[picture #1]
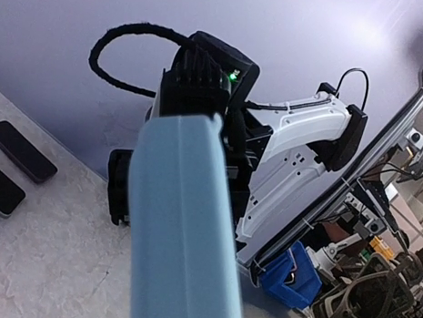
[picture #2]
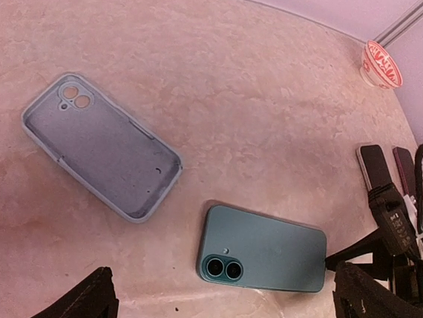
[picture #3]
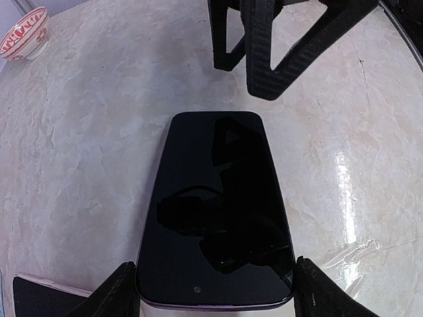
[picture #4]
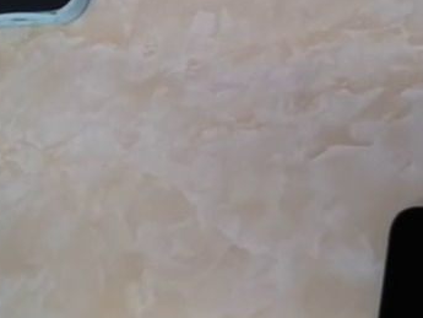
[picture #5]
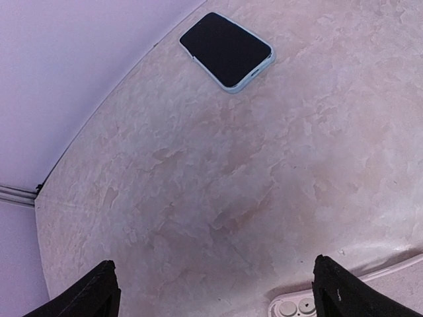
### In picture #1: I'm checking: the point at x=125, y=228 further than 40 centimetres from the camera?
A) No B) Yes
B

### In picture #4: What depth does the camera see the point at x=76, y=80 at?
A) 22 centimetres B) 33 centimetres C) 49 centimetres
B

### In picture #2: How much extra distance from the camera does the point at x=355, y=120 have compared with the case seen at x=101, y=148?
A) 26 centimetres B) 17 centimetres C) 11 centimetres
B

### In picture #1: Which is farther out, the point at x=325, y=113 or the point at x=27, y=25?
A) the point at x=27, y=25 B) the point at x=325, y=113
A

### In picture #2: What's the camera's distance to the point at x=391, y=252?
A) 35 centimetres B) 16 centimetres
B

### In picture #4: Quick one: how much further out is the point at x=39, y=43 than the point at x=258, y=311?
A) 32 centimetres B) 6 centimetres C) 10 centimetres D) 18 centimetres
C

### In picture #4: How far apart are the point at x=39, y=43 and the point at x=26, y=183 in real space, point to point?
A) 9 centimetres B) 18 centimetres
A

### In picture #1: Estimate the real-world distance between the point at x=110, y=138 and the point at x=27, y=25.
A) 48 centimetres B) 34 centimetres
B

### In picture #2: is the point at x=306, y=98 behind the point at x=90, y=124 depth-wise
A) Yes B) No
A

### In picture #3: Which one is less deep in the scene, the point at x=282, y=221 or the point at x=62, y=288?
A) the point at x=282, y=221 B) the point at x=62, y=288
A

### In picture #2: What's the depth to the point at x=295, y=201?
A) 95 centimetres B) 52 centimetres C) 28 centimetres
C

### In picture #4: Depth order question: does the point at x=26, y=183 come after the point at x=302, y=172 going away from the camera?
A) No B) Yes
B

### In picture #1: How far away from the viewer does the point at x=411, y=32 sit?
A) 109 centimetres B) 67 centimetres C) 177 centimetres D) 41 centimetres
B

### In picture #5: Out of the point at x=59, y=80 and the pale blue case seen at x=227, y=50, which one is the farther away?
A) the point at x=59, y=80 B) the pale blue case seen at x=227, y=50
A

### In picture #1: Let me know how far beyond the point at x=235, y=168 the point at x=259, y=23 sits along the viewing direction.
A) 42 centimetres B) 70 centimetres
A

